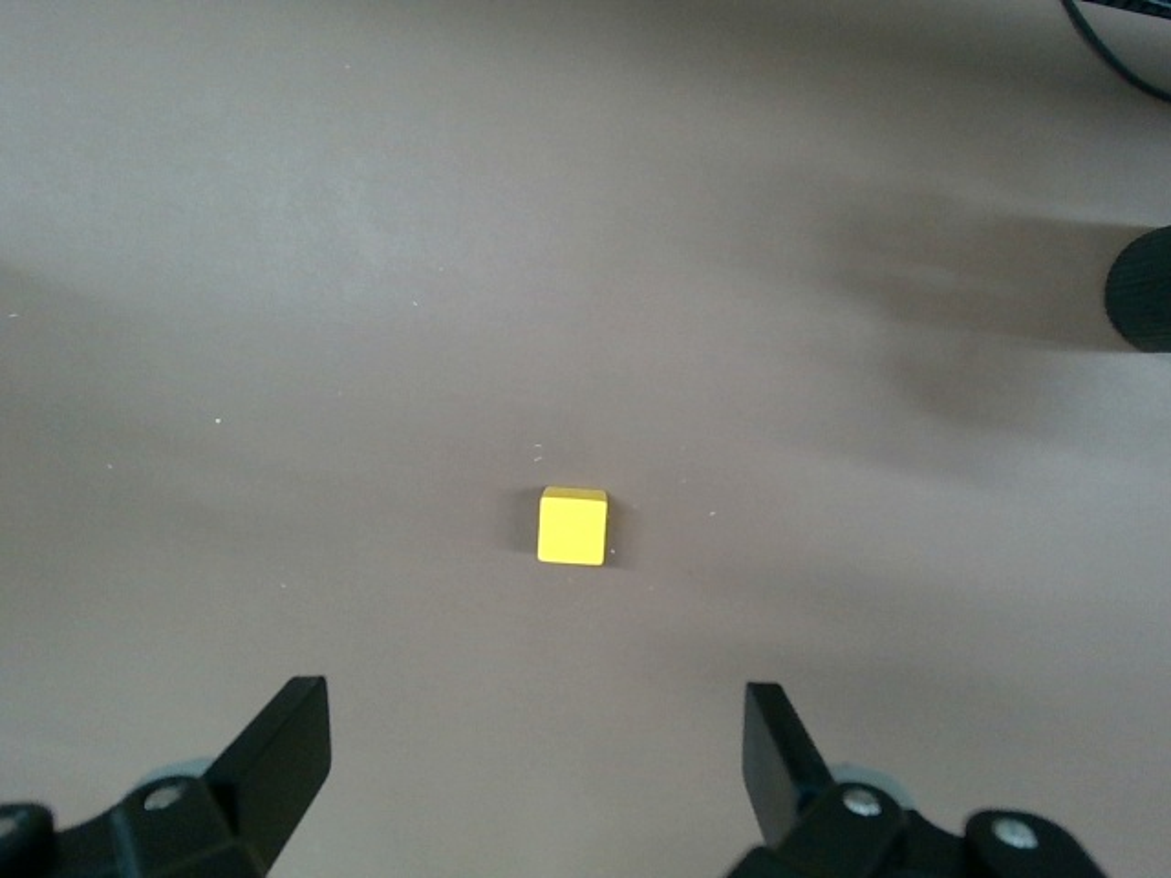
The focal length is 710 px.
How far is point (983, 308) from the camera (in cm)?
55.2
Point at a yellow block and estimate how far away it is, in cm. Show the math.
Position in the image: (571, 531)
Endpoints: (570, 562), (574, 489)
Size in pixels = √((574 - 570)² + (562 - 489)²) = 73 px
Physical size ≈ 5.5 cm
Depth = focal length · physical size / size in pixels = 710 · 5.5 / 73 = 53.5 cm
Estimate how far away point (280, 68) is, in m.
0.55
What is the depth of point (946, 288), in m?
0.55
